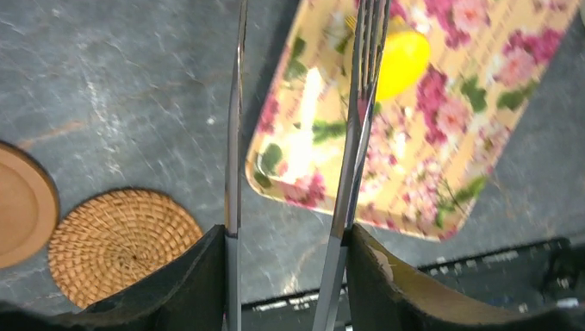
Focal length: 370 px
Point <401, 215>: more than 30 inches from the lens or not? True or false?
false
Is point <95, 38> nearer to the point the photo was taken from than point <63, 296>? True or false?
true
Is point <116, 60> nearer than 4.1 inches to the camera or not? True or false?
false
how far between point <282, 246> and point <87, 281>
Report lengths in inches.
Best guess: 5.8 inches.
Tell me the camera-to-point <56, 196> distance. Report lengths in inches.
That's 9.6 inches.
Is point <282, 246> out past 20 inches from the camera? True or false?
false
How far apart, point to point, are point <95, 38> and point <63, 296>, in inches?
Somewhere around 7.3 inches.
